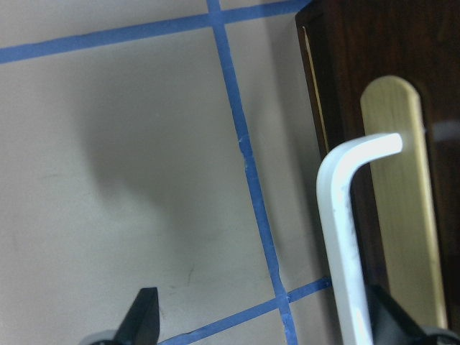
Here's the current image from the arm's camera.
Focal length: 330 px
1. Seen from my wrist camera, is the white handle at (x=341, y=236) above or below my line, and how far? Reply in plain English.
A correction of 1.1 inches up.
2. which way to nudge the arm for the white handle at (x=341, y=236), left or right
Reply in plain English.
Right for the white handle at (x=341, y=236).
